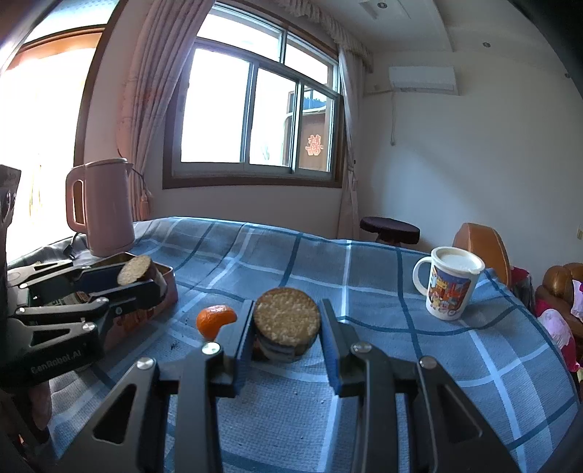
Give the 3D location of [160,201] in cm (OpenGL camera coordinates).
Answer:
(-71.3, 27.6, -111.8)

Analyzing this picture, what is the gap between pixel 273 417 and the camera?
0.14 m

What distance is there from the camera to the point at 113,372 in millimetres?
146

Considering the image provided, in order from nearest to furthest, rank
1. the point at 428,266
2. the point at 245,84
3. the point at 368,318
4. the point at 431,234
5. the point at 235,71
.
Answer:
the point at 368,318, the point at 428,266, the point at 235,71, the point at 245,84, the point at 431,234

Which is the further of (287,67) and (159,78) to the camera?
(287,67)

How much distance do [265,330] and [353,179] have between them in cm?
248.8

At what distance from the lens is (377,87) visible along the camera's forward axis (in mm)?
1970

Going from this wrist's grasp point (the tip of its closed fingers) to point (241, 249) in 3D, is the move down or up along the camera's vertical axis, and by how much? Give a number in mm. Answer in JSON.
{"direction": "up", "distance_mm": 36}

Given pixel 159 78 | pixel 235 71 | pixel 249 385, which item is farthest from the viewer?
pixel 235 71

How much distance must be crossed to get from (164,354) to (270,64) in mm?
1942

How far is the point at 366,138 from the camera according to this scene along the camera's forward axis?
7.607ft

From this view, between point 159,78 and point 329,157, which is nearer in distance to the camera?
point 159,78

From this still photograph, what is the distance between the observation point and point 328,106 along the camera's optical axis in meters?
2.05

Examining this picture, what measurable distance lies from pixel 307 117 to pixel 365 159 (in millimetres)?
913

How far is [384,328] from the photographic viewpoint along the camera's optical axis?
264mm

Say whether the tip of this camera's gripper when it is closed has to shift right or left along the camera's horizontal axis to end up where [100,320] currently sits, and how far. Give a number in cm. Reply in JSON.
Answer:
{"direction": "left", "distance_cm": 10.1}

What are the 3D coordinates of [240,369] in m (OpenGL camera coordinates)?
(-0.016, -0.044, -0.072)

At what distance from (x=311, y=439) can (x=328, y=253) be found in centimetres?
33.3

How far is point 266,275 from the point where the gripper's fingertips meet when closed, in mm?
255

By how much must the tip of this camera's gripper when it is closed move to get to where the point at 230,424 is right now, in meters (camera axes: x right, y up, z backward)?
(-0.044, -0.102, -0.003)

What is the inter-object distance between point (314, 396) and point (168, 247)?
1.414 feet

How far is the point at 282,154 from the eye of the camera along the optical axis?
6.001 ft

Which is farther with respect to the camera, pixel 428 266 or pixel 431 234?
pixel 431 234

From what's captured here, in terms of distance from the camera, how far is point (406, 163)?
2054mm

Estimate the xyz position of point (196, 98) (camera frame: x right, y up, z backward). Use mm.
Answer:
(-573, 977, -1122)

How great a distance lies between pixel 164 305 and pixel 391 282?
1.208 ft

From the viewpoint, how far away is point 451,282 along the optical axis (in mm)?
252
